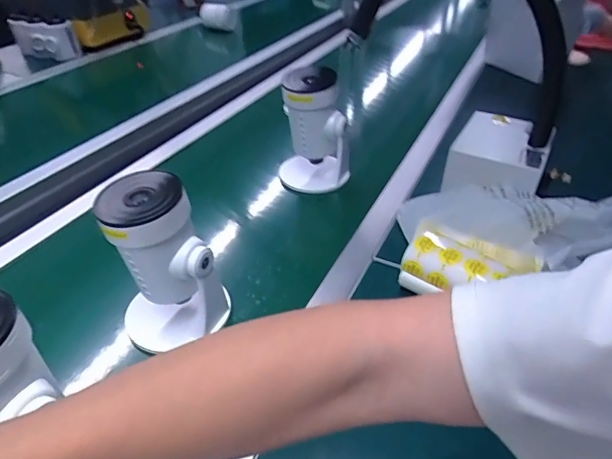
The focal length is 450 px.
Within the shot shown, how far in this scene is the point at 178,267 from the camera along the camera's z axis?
459 millimetres

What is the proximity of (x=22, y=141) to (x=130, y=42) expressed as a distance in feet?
1.327

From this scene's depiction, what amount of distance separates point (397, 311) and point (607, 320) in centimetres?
9.3

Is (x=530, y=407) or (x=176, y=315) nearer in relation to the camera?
(x=530, y=407)

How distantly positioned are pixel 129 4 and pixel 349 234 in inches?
35.30

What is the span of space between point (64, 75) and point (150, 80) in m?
0.267

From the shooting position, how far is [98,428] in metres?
0.205

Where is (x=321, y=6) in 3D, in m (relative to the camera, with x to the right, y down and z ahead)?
(0.063, -0.893, 1.815)

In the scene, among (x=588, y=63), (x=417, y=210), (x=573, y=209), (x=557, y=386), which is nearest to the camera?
(x=557, y=386)

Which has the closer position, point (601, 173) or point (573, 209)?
point (573, 209)

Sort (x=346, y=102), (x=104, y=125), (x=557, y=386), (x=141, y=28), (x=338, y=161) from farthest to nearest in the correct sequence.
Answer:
(x=346, y=102) > (x=104, y=125) > (x=141, y=28) > (x=338, y=161) > (x=557, y=386)

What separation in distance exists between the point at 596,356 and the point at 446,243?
37.1cm

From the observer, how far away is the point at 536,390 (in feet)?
0.646

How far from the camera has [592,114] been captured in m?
1.148

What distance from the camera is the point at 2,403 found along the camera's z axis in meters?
0.315

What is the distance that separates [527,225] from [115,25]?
116.5cm

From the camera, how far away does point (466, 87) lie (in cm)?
109.4

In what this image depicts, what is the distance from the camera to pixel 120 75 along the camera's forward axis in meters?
1.350

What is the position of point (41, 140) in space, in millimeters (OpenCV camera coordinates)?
(-752, -253, 1285)

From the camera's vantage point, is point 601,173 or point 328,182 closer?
point 328,182

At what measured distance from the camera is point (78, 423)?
0.677 feet

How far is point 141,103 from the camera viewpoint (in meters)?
1.458

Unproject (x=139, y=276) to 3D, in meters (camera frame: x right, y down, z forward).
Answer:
(-0.171, 0.049, 0.466)
